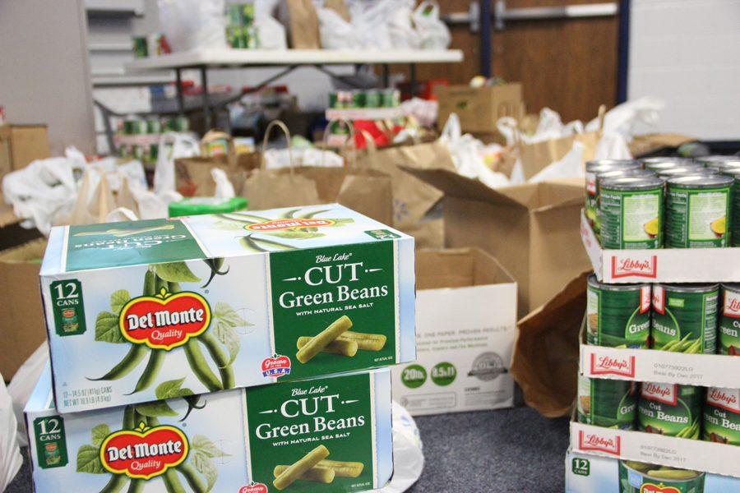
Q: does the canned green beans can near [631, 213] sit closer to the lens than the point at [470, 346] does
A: Yep
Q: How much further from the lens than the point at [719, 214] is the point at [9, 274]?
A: 0.27 m
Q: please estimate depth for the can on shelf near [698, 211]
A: 1.23 m
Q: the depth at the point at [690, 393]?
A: 1.27 m
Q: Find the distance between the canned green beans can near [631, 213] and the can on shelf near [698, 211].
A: 0.07 m
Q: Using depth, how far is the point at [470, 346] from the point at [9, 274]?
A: 0.67 m
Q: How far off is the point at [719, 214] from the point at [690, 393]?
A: 0.22 m
